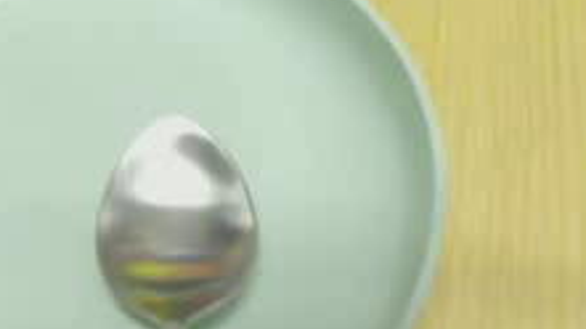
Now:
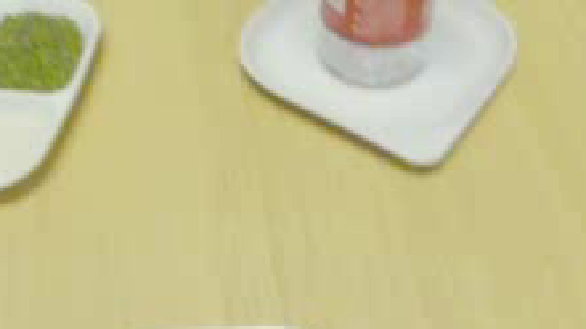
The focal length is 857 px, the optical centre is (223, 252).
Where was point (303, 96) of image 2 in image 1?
out of view
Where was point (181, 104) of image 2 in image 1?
out of view
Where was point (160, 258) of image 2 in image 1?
out of view
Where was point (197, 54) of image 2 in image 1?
out of view
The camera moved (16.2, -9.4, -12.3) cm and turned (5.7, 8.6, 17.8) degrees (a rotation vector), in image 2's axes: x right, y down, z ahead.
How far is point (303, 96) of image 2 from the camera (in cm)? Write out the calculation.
Same point in image 1: out of view, so can't triangulate
Estimated depth ≈ 43.9 cm
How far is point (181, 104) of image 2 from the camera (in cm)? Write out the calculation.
Same point in image 1: out of view, so can't triangulate
Estimated depth ≈ 46.1 cm
